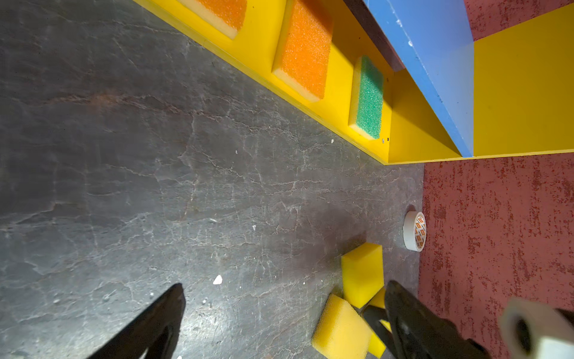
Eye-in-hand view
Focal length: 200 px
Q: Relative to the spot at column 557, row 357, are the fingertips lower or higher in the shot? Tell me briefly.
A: In the shot, the fingertips appear higher than the spot at column 557, row 357.
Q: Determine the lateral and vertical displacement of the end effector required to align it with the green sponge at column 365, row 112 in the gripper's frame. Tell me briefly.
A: 13.7 centimeters right and 2.9 centimeters up, roughly.
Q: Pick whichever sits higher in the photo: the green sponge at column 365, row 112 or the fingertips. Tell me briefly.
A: In the photo, the green sponge at column 365, row 112 appears higher than the fingertips.
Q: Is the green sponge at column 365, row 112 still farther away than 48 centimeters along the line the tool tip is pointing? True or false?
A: False
